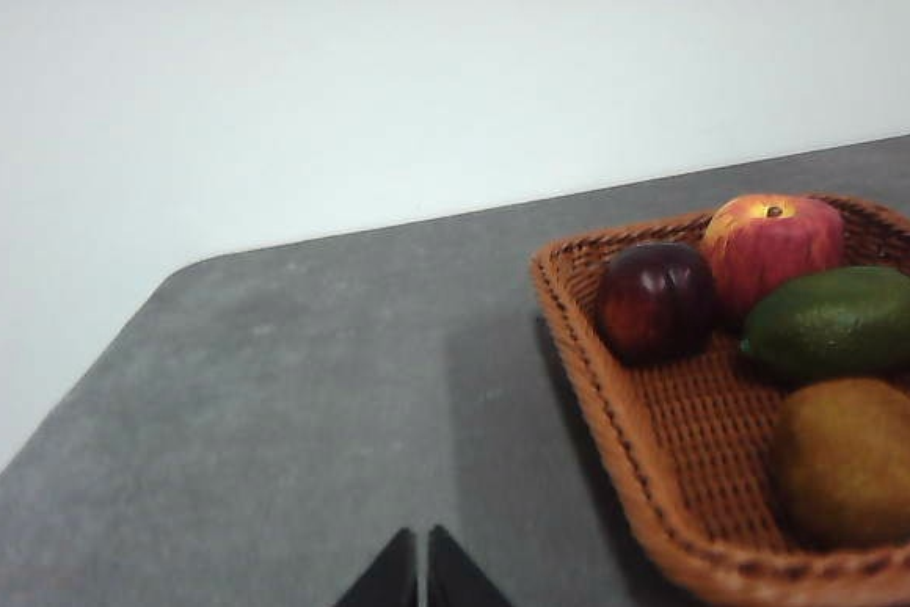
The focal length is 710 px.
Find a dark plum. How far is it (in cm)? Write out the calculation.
Pixel: (655, 298)
Opposite edges: (596, 316), (715, 286)
Size in pixels = sqrt((715 - 596)**2 + (316 - 286)**2) = 123 px
Physical size ~ 6.1 cm
Distance from the camera = focal length * physical size / size in pixels = 710 * 6.1 / 123 = 35.2 cm
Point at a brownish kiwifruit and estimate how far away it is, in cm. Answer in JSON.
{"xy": [846, 458], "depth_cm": 24.3}
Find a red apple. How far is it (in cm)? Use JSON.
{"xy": [772, 245], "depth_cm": 35.7}
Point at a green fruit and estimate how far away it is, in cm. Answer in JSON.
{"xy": [832, 319], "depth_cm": 31.6}
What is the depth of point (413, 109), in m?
0.675
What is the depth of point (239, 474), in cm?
38.6
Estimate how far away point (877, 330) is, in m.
0.312
